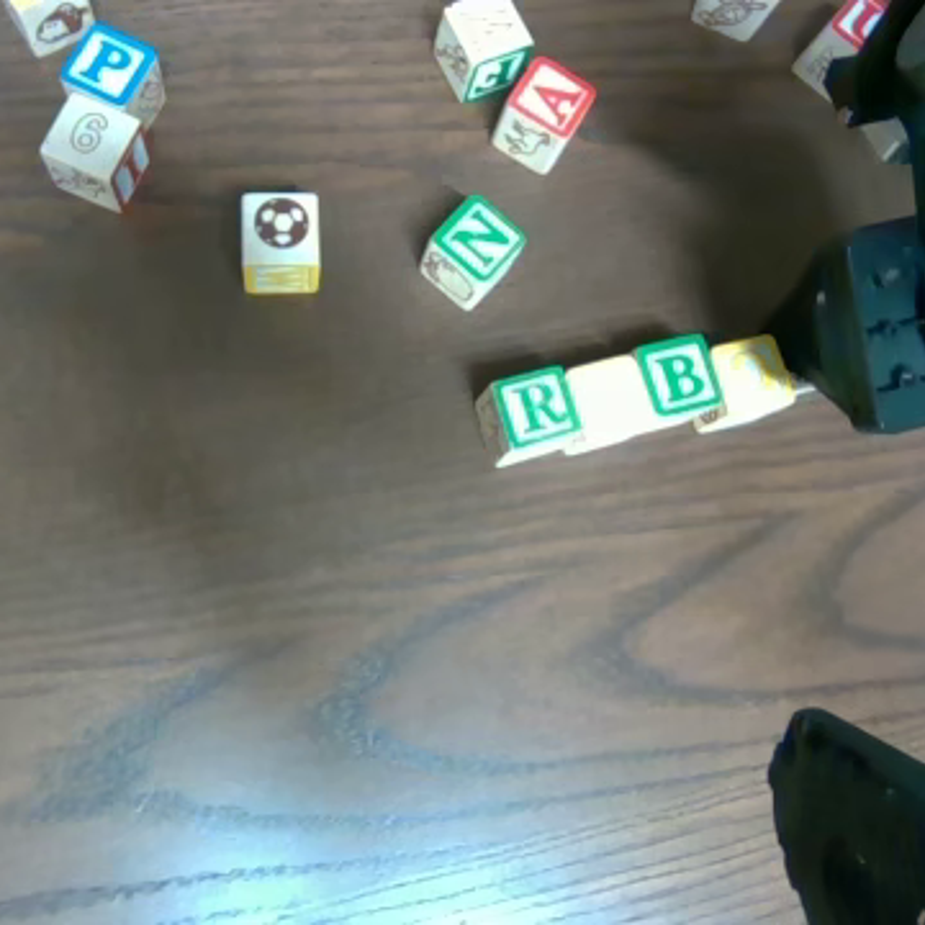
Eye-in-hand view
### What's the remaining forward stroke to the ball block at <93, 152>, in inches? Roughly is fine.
11

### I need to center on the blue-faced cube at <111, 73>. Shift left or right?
left

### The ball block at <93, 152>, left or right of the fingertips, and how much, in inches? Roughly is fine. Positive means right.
-4

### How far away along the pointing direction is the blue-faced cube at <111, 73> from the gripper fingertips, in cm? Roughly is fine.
29

